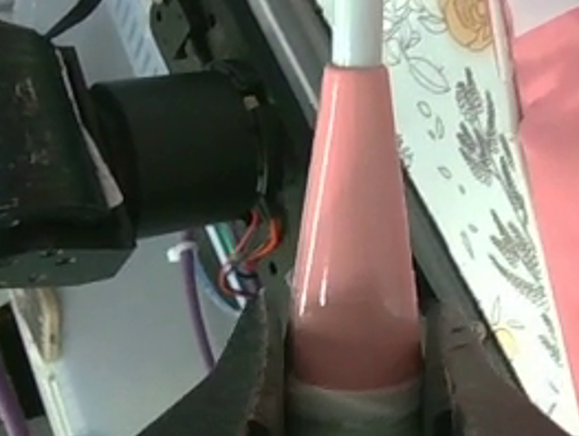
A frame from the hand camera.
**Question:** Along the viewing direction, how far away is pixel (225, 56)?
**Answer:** about 36.4 cm

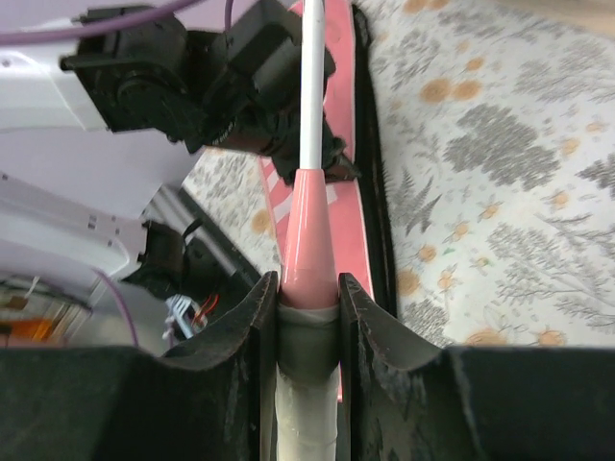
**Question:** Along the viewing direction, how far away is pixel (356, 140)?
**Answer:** about 49.3 cm

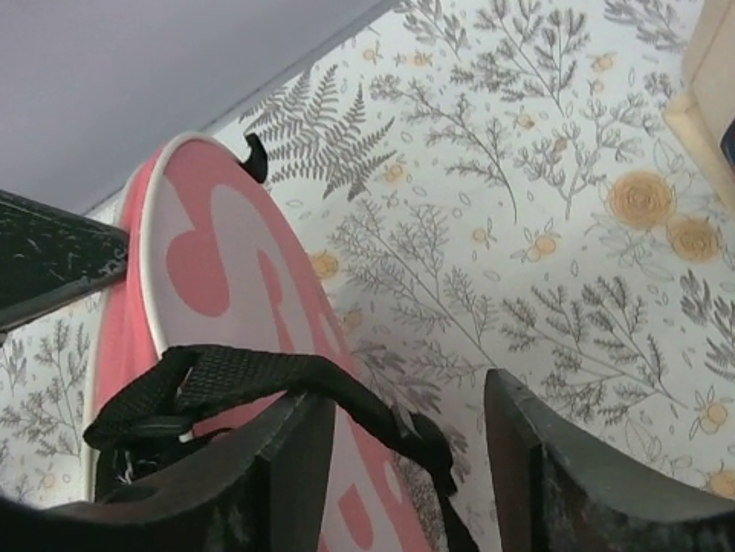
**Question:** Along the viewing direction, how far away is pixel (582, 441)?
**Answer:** about 9.3 cm

